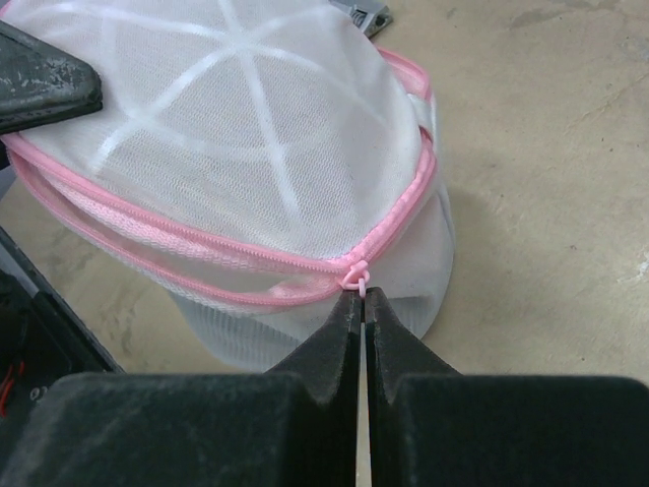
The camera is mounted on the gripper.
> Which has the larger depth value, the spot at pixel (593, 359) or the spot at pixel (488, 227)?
spot at pixel (488, 227)
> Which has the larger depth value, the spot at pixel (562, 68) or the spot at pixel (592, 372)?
spot at pixel (562, 68)
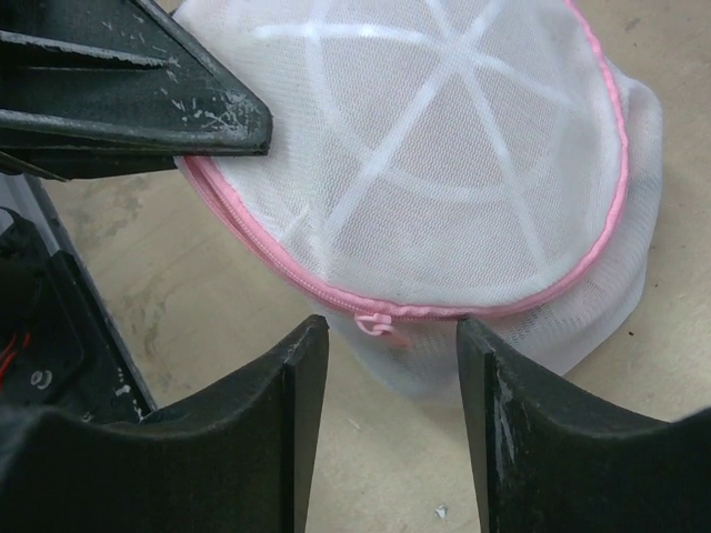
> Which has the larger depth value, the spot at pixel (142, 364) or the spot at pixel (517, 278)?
spot at pixel (142, 364)
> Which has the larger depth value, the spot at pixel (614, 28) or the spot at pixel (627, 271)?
spot at pixel (614, 28)
